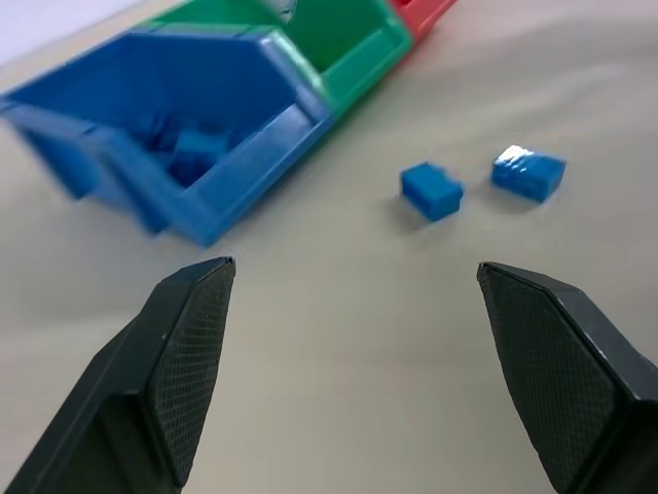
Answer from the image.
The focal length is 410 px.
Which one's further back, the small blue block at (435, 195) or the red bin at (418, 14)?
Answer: The red bin.
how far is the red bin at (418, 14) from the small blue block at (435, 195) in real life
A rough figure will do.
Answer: 20 centimetres.
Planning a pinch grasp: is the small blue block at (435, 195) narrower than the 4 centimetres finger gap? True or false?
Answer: True.
